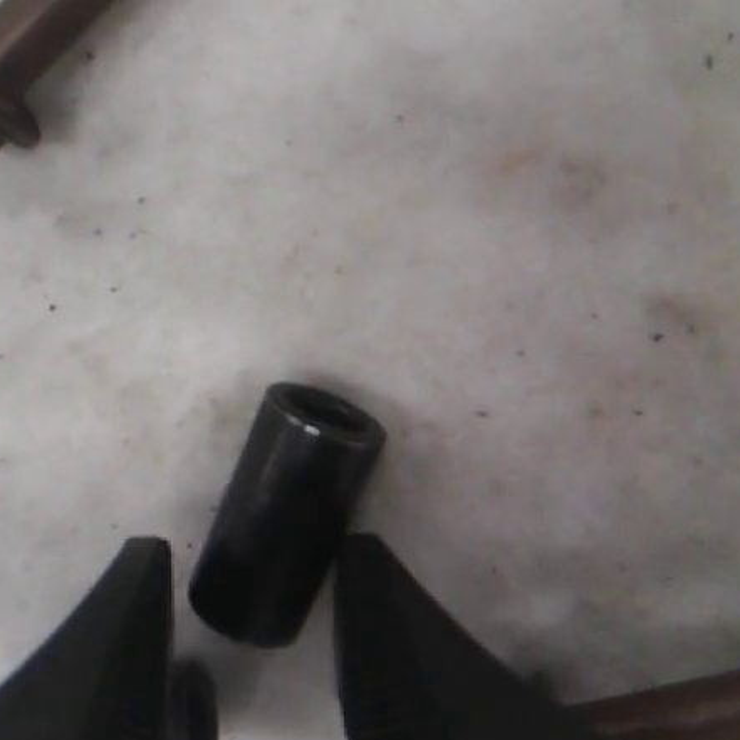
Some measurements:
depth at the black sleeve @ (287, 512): 0.108 m
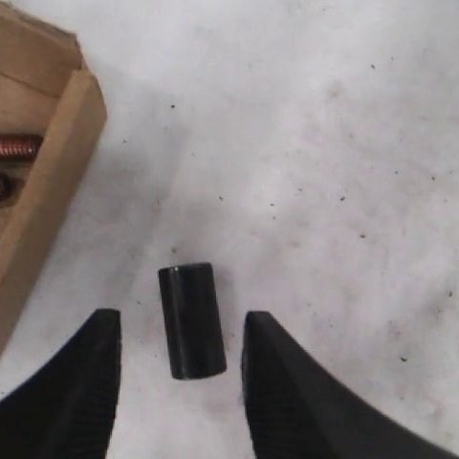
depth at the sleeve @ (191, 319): 0.145 m
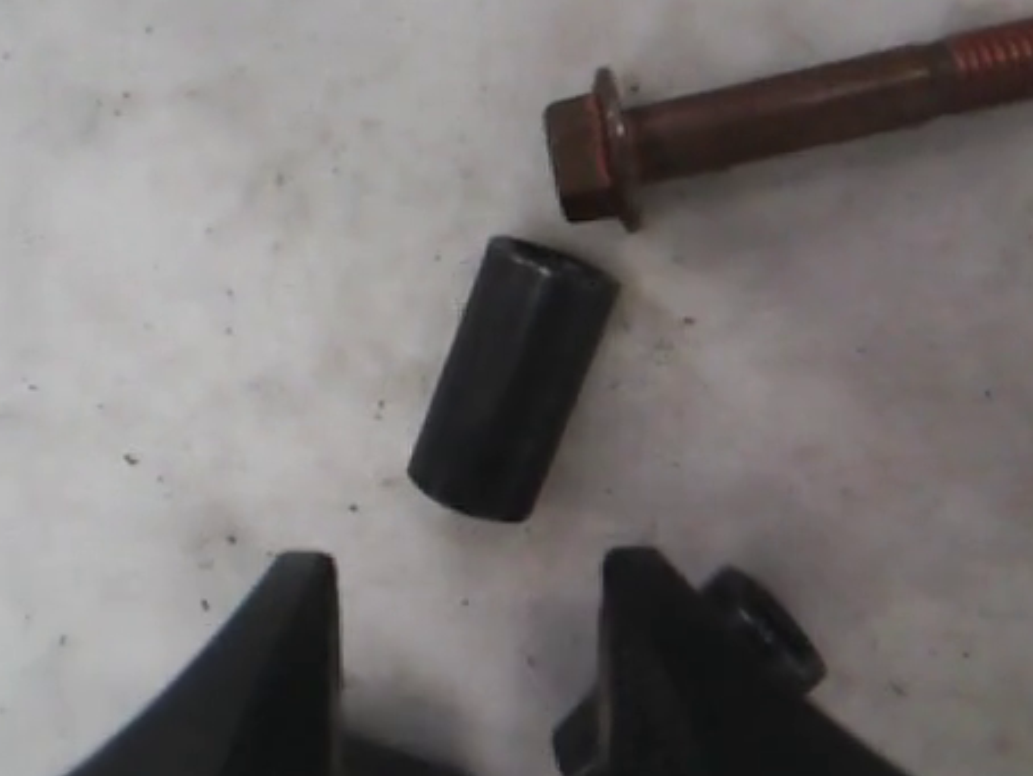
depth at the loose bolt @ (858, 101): 0.130 m
